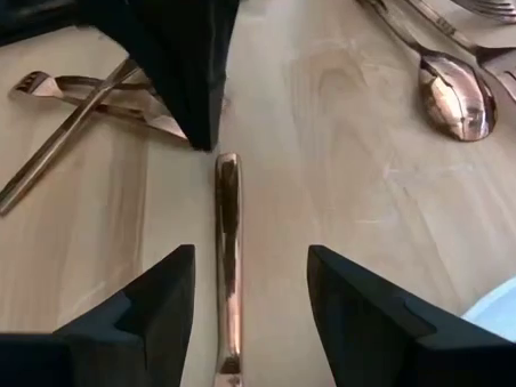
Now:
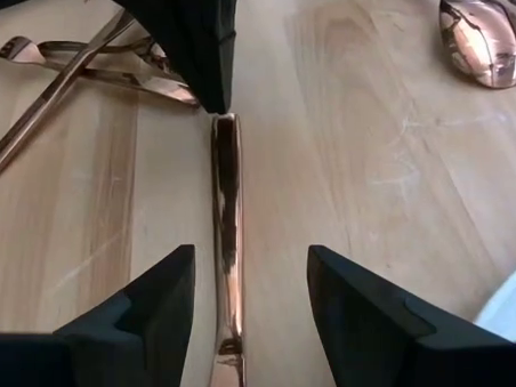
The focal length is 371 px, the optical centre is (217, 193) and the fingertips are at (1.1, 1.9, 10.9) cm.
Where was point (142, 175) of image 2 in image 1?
[151, 206]
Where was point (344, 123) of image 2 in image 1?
[333, 167]
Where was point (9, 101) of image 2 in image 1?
[28, 130]
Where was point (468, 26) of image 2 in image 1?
[443, 84]
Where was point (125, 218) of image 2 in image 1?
[136, 245]
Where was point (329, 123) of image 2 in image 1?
[320, 166]
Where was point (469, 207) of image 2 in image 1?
[440, 247]
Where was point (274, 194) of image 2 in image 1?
[270, 231]
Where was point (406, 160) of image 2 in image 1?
[388, 203]
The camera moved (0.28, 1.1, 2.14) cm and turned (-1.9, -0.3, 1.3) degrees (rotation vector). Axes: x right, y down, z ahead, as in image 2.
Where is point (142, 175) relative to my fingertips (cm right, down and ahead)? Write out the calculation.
Match in image 1: (151, 206)
Lens distortion: small
Without the rotation = (151, 206) rotated by (1.9, 0.3, -1.3) degrees = (153, 195)
Shift in y = 195 - 175 = 20 px
Pixels from centre = 195 - 193 = 2 px
Depth = (focal length × move down - pixels from centre × move ahead) / shift = (371 × 1.1 - 2 × 2.14) / 20 = (408.1 - 4.28) / 20 = 403.82 / 20 = 20.2 cm
Right of the camera = (x - centre x) × depth / focal length = (142 - 217) × 20.2 / 371 = -4.1 cm
Down from the camera = (y - centre y) × depth / focal length = (175 - 193) × 20.2 / 371 = -1.0 cm
Offset = (right, down, depth) - fingertips = (-4.1, -1.0, 20.2) - (1.1, 1.9, 10.9) = (-5.2, -2.9, 9.3) cm
Is that point where the fingertips would close? no
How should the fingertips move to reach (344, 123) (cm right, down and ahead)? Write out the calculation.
Match in image 1: (333, 167)
Lens distortion: small
Without the rotation = (333, 167) rotated by (1.9, 0.3, -1.3) degrees = (335, 152)
Shift in y = 152 - 123 = 29 px
Pixels from centre = 152 - 193 = -41 px
Depth = (focal length × move down - pixels from centre × move ahead) / shift = (371 × 1.1 - (-41) × 2.14) / 29 = (408.1 - (-87.74)) / 29 = 495.84 / 29 = 17.1 cm
Right of the camera = (x - centre x) × depth / focal length = (344 - 217) × 17.1 / 371 = 5.9 cm
Down from the camera = (y - centre y) × depth / focal length = (123 - 193) × 17.1 / 371 = -3.2 cm
Offset = (right, down, depth) - fingertips = (5.9, -3.2, 17.1) - (1.1, 1.9, 10.9) = (4.8, -5.1, 6.2) cm
Is that point where the fingertips would close? no
